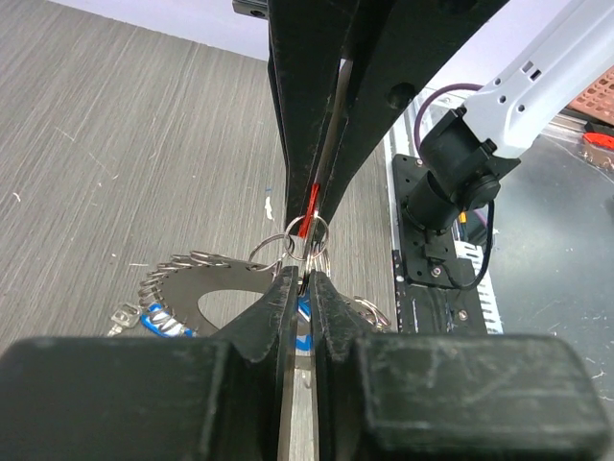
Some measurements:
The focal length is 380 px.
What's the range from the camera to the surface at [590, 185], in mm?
Approx. 632 mm.
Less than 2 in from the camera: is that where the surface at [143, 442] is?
Yes.
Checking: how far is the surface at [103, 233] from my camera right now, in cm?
Approx. 36.6 cm.
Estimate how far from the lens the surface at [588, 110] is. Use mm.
Approx. 757 mm.
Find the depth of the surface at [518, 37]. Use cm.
Approx. 60.9 cm.
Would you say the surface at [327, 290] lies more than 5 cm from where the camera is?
Yes.
